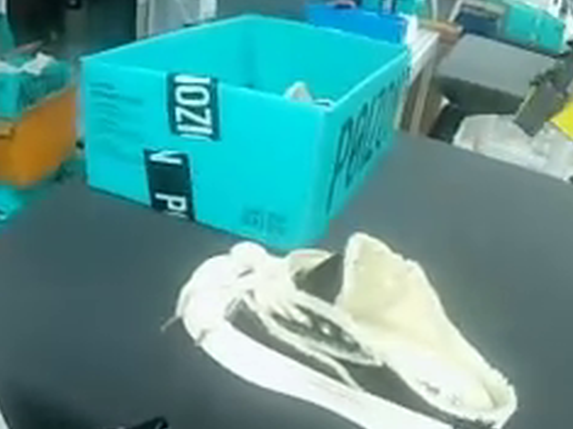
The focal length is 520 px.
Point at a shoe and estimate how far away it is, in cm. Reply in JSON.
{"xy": [347, 330], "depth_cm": 29.8}
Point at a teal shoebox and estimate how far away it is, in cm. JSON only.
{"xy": [196, 132], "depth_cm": 49.0}
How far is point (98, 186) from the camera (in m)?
0.575
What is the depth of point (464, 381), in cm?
35.4
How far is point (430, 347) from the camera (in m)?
0.363
